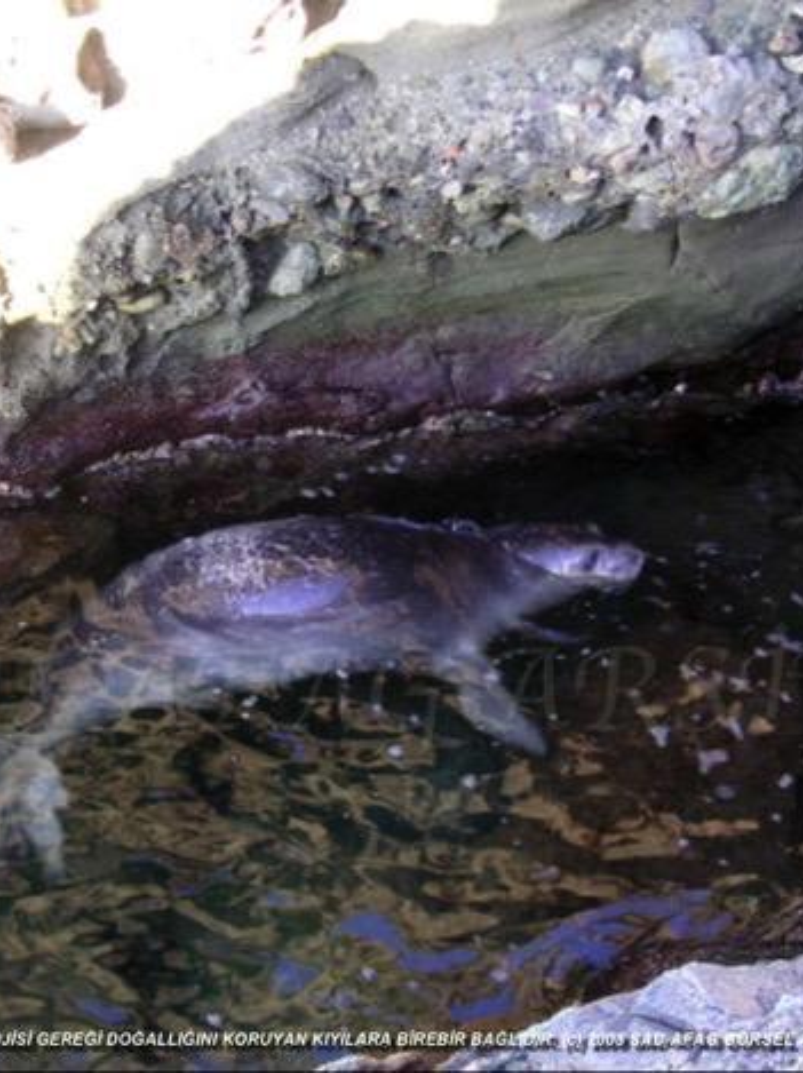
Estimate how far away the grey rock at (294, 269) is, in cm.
505.9
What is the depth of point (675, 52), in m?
4.61
